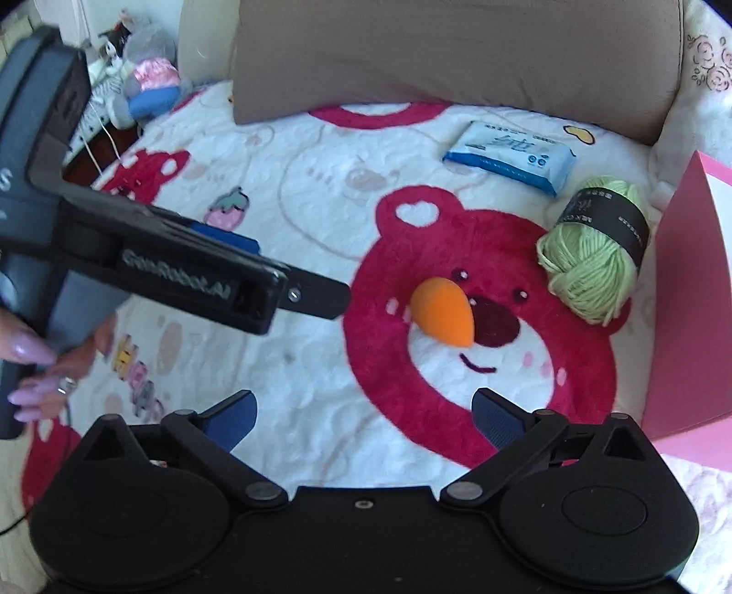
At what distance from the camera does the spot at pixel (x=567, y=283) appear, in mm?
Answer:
Approximately 204 mm.
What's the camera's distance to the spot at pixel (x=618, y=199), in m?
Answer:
Approximately 0.179 m.
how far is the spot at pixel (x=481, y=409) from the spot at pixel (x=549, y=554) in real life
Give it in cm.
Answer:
Approximately 8.4 cm.
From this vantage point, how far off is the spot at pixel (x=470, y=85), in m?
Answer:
Approximately 0.319 m.
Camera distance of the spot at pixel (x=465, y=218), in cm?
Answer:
Approximately 28.3 cm.
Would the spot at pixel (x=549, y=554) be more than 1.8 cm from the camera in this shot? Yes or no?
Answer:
Yes.
